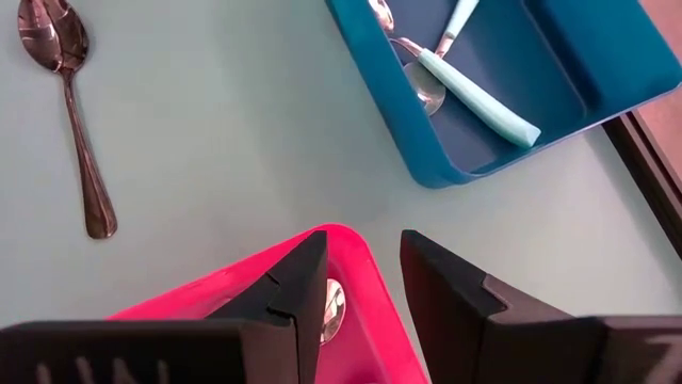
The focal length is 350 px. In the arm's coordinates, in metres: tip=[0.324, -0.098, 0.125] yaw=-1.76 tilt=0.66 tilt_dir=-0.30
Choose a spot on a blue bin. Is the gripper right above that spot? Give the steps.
Blue bin: at (571, 59)
Spot straight below the gripper: (337, 279)
Error right in the image: about 0.195 m
Error up in the image: about 0.182 m
Image right, in the arm's axes = (cos(yaw), sin(yaw)) = (cos(-1.76), sin(-1.76)) = (-0.188, -0.982)
Image up, in the arm's axes = (-sin(yaw), cos(yaw)) = (0.982, -0.188)
Move = error right * image right + error up * image up = 0.195 * (-0.188, -0.982) + 0.182 * (0.982, -0.188) = (0.142, -0.226) m
New position = tip + move = (0.324, -0.098) + (0.142, -0.226) = (0.466, -0.324) m
Distance to move = sqrt(0.142^2 + (-0.226)^2) = 0.267 m
Lined up (within 0.02 m)? 0.267 >= 0.02, so no
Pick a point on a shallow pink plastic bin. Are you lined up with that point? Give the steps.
Shallow pink plastic bin: at (368, 355)
Spot straight below the gripper: (337, 279)
Error right in the image: about 0.020 m
Error up in the image: about -0.047 m
Image right, in the arm's axes = (cos(yaw), sin(yaw)) = (cos(-1.76), sin(-1.76)) = (-0.188, -0.982)
Image up, in the arm's axes = (-sin(yaw), cos(yaw)) = (0.982, -0.188)
Move = error right * image right + error up * image up = 0.020 * (-0.188, -0.982) + (-0.047) * (0.982, -0.188) = (-0.050, -0.011) m
New position = tip + move = (0.324, -0.098) + (-0.050, -0.011) = (0.274, -0.109) m
Distance to move = sqrt((-0.050)^2 + (-0.011)^2) = 0.051 m
Lined up (within 0.02 m)? 0.051 >= 0.02, so no
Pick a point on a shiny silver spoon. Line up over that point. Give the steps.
Shiny silver spoon: at (429, 90)
Spot straight below the gripper: (337, 279)
Error right in the image: about 0.068 m
Error up in the image: about 0.142 m
Image right, in the arm's axes = (cos(yaw), sin(yaw)) = (cos(-1.76), sin(-1.76)) = (-0.188, -0.982)
Image up, in the arm's axes = (-sin(yaw), cos(yaw)) = (0.982, -0.188)
Move = error right * image right + error up * image up = 0.068 * (-0.188, -0.982) + 0.142 * (0.982, -0.188) = (0.127, -0.093) m
New position = tip + move = (0.324, -0.098) + (0.127, -0.093) = (0.451, -0.191) m
Distance to move = sqrt(0.127^2 + (-0.093)^2) = 0.157 m
Lined up to begin with (within 0.02 m)? 0.157 >= 0.02, so no
